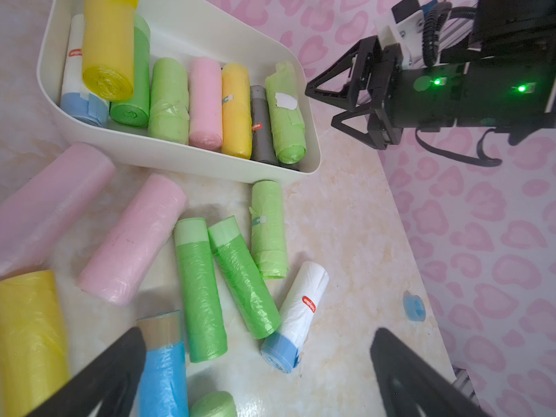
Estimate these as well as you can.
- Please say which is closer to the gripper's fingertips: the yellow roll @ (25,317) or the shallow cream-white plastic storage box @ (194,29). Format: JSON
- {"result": "yellow roll"}
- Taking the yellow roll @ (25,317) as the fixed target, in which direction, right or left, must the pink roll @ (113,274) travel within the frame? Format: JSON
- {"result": "left"}
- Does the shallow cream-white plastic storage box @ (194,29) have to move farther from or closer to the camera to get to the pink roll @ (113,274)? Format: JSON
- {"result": "closer"}
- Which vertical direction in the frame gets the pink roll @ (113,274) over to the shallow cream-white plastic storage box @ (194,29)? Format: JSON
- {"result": "up"}
